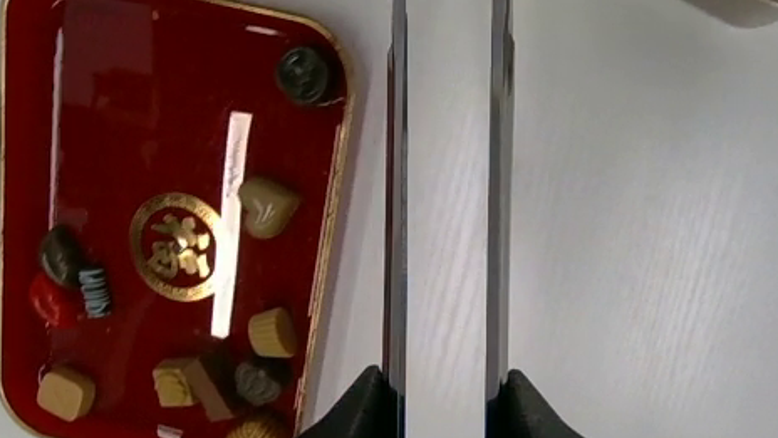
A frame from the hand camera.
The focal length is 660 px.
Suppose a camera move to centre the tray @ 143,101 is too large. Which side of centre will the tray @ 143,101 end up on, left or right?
right
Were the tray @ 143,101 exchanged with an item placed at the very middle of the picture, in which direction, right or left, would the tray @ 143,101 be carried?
right
